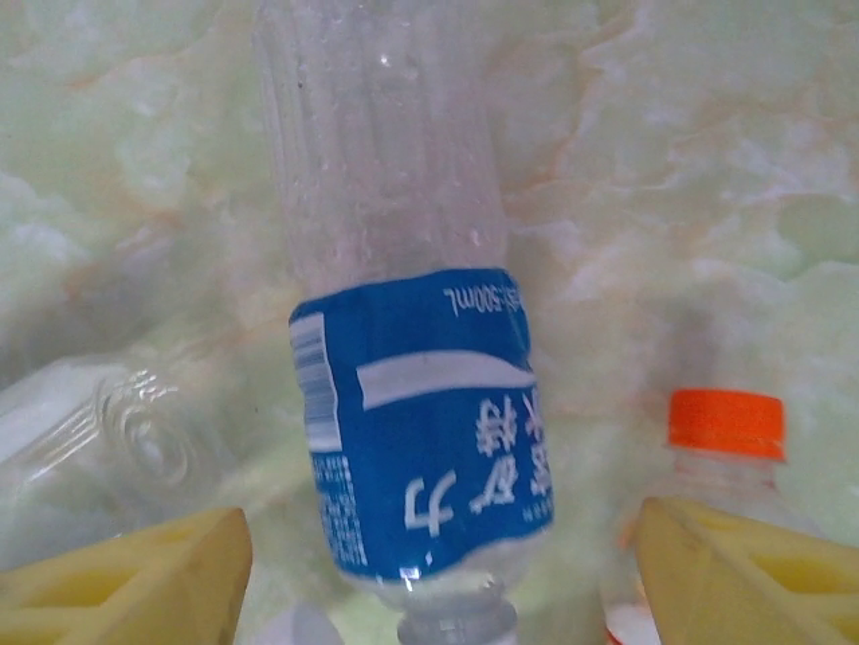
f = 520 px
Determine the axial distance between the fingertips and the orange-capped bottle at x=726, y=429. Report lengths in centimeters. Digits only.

5.0

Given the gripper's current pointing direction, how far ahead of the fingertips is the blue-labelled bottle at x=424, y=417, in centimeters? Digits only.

2.7

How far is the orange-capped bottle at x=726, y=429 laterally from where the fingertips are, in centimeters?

8.0 right

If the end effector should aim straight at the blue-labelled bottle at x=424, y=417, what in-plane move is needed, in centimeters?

0.4 left, 0.5 up

